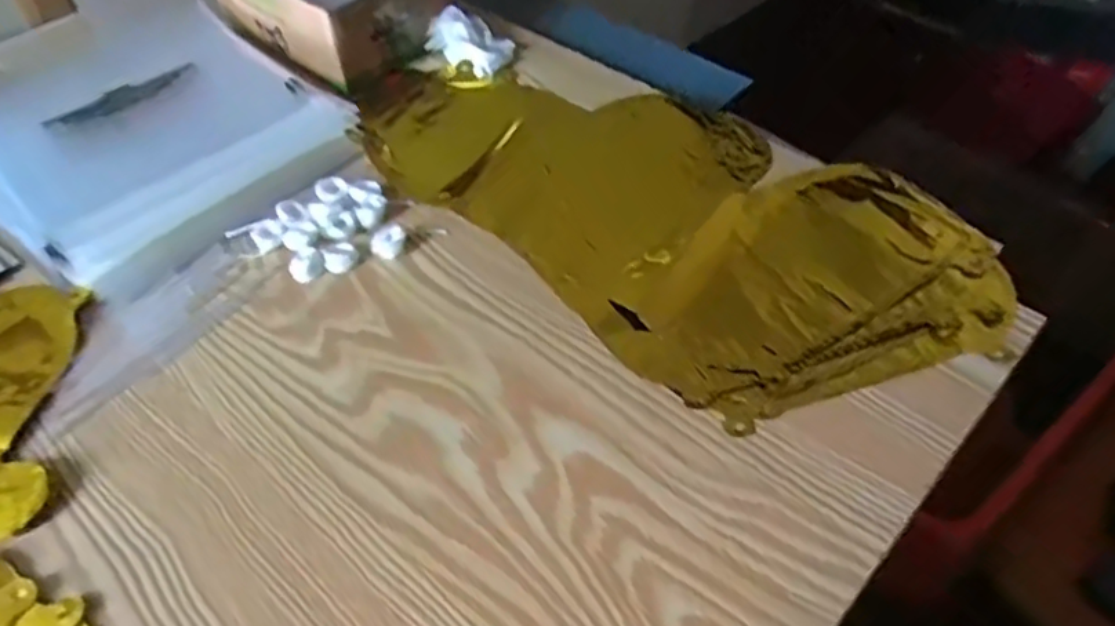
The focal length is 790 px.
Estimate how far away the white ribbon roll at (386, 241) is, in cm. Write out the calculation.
Edge pixels: (370, 240), (406, 240)
Real size ≈ 2.3 cm
Apparent size = 406 − 370 = 36 px
Depth = focal length × real size / apparent size = 790 × 2.3 / 36 = 50.5 cm
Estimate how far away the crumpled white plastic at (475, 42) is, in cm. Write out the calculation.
Edge pixels: (432, 19), (502, 69)
Real size ≈ 7.0 cm
Apparent size = √((502 − 432)² + (69 − 19)²) = 86 px
Depth = focal length × real size / apparent size = 790 × 7.0 / 86 = 64.3 cm
